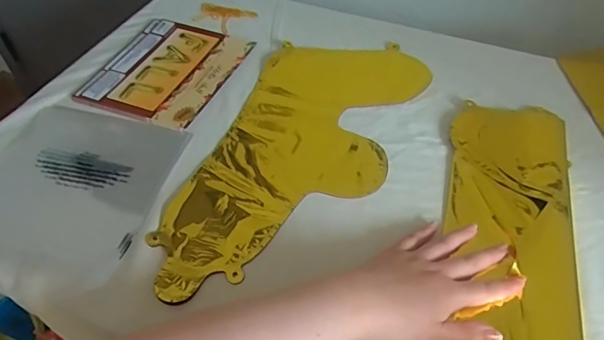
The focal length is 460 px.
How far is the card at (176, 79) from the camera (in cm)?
62.7
